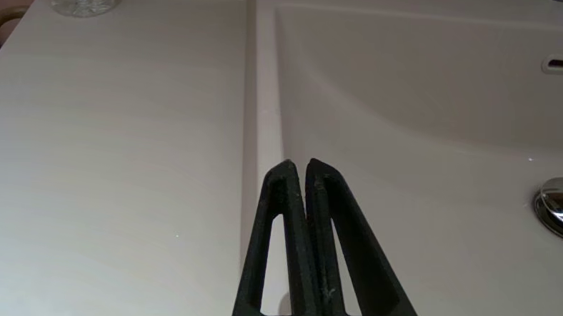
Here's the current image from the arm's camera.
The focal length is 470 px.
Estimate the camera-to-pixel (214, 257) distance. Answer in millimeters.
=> 281
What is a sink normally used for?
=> It is used for washing things and holding or draining water.
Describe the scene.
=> The view looks down at a pale countertop on the left and a pale basin on the right, with dark gripper fingers over the edge between them. A shiny metal drain fitting sits at the right edge, with a small slot above it. Part of a clear, glass-like object shows at the top left.
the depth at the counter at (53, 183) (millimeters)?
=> 307
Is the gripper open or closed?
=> Closed, or nearly so.
